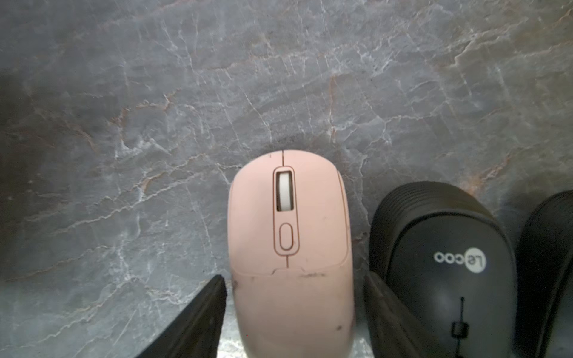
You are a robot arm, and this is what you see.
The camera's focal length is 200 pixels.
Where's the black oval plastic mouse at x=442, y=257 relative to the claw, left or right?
right

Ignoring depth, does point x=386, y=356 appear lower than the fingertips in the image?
yes

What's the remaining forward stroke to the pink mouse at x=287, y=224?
around 0.3 in

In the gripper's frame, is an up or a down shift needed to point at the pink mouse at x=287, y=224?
up

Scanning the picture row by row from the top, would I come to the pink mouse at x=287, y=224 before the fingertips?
yes

